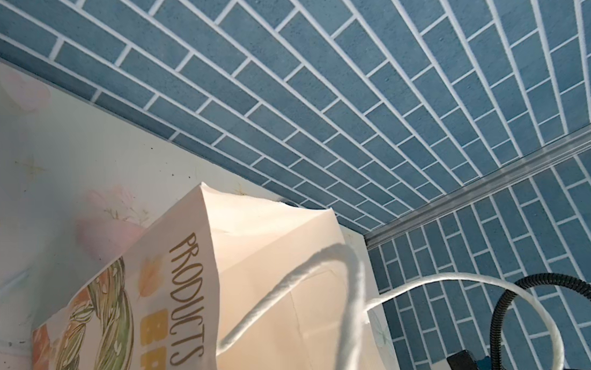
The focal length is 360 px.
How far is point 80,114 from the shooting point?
0.456 meters

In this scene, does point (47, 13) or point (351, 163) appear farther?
point (351, 163)

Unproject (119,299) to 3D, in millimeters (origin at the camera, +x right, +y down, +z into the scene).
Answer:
(-105, 64, 199)

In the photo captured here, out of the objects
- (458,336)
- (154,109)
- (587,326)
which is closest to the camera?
(154,109)

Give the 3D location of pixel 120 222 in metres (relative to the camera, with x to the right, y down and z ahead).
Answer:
(-0.218, 0.045, 0.427)

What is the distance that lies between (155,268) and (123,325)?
43 mm

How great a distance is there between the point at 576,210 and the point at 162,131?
2.702ft

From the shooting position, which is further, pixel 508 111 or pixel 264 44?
pixel 508 111

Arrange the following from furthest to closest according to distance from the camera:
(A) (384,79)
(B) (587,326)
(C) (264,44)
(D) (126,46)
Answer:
(B) (587,326) → (A) (384,79) → (C) (264,44) → (D) (126,46)

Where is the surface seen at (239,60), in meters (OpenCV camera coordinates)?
(-0.078, -0.152, 0.509)

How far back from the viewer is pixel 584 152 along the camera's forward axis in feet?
2.691

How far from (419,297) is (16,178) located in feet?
2.870

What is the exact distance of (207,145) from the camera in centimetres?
61.8

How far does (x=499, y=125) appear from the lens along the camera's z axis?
2.463ft

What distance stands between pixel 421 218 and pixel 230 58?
0.667 m

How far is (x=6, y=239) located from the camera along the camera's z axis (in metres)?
0.319

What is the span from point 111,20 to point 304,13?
0.756ft

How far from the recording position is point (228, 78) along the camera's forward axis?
52.9cm

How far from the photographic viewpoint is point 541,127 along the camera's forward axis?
0.785m

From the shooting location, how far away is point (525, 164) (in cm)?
85.8

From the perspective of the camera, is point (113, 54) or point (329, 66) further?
point (329, 66)

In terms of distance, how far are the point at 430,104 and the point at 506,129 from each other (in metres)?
0.211

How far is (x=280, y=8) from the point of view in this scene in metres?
0.469
